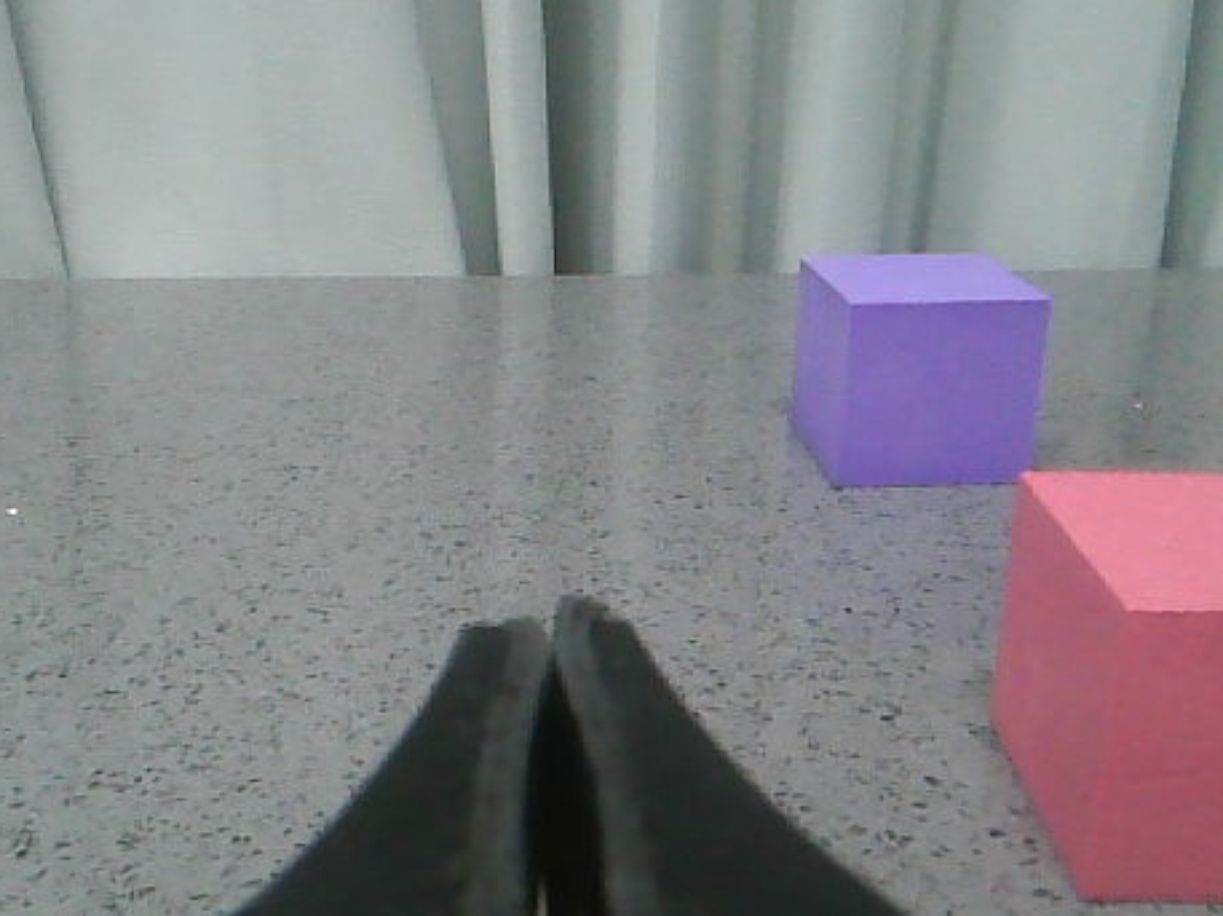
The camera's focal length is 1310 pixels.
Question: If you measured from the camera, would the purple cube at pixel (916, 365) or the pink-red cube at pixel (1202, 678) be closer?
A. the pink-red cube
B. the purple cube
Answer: A

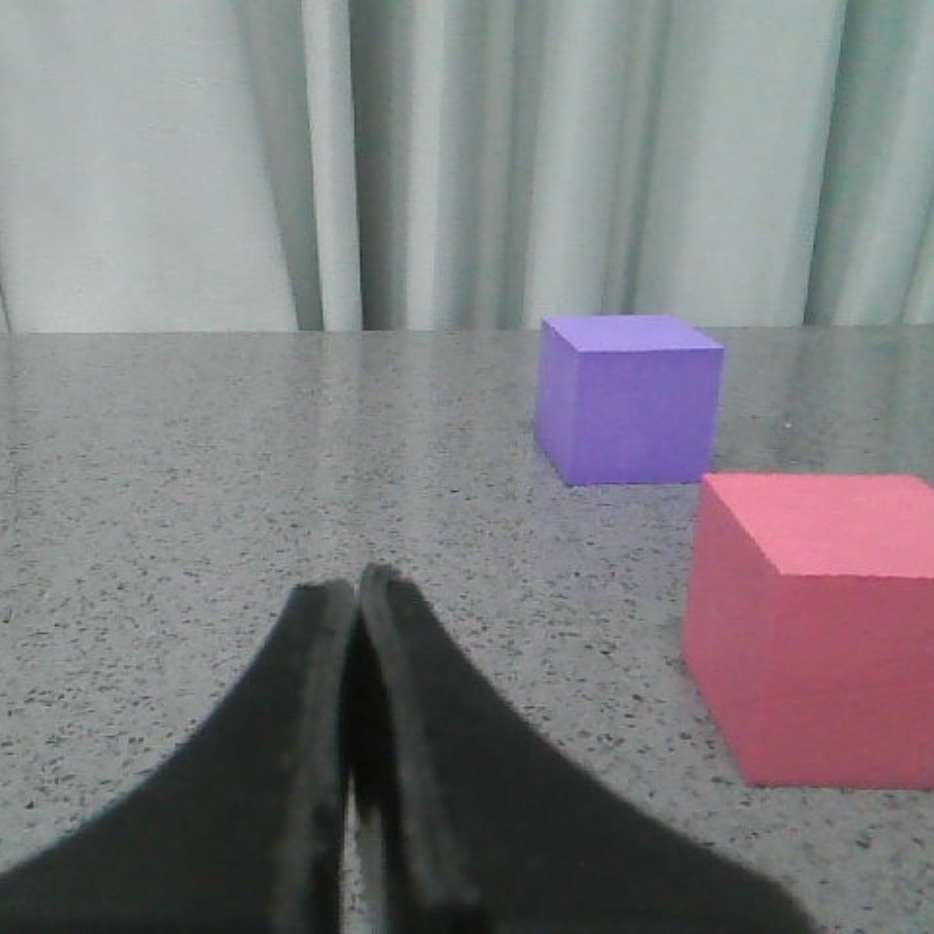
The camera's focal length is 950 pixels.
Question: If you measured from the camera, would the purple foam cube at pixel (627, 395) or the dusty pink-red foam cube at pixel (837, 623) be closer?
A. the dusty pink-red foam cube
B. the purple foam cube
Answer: A

